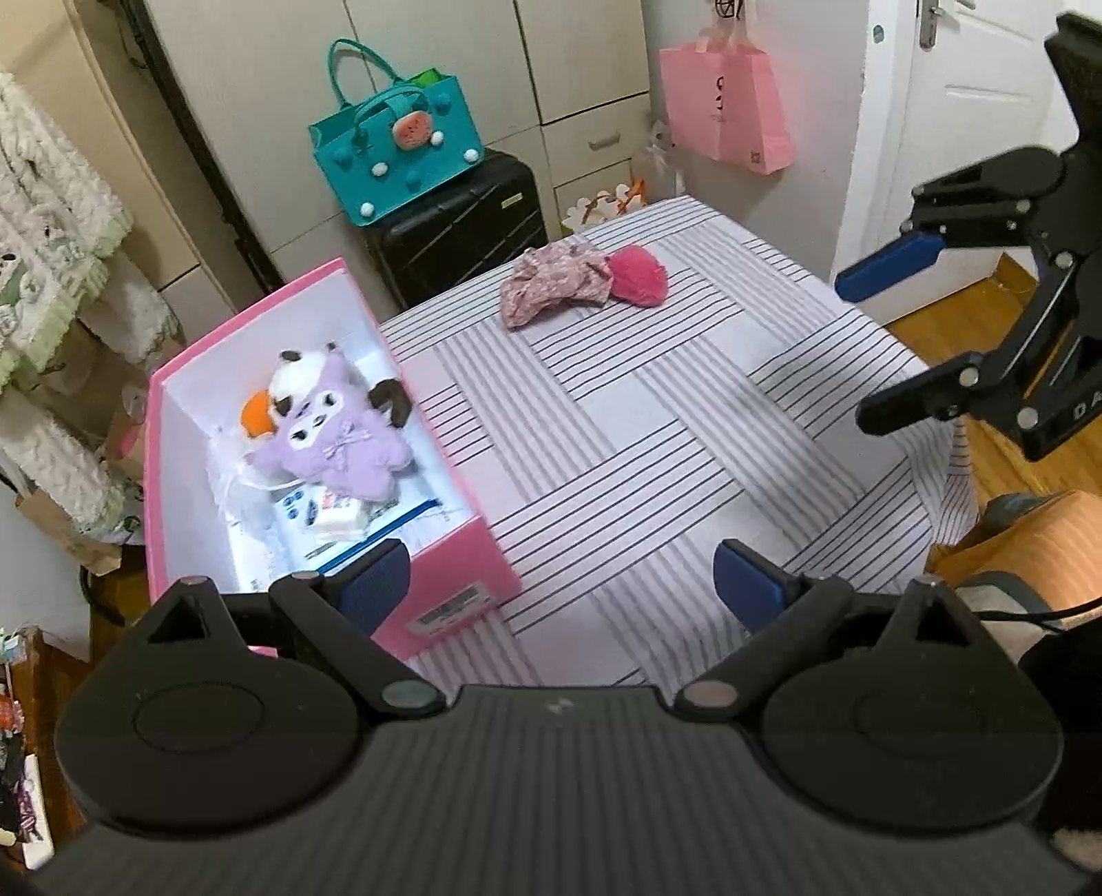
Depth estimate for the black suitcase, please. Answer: 0.919 m.
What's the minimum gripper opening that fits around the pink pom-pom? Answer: 0.049 m.
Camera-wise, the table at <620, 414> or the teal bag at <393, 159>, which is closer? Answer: The table.
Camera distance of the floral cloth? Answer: 0.410 m.
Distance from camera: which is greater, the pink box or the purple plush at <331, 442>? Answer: The purple plush.
